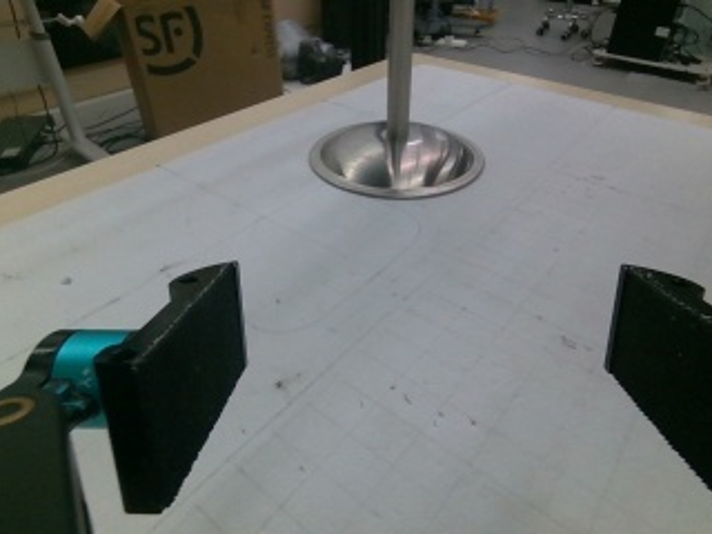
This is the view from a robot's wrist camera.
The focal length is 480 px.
Q1. What's the camera's distance to the spot at pixel (172, 25)? Reply in plain English.
A1. From where the picture was taken, the spot at pixel (172, 25) is about 1682 millimetres away.

Q2. Need depth of the spot at pixel (87, 441) from the camera. Reply in plain English.
A2. The spot at pixel (87, 441) sits 210 millimetres from the camera.

Q3. What is the distance between the camera and the spot at pixel (25, 199)? Reply in plain English.
A3. From where the picture was taken, the spot at pixel (25, 199) is about 376 millimetres away.

Q4. depth from camera for the spot at pixel (604, 383)
Reply in plain English.
A4. In this image, the depth of the spot at pixel (604, 383) is roughly 225 millimetres.

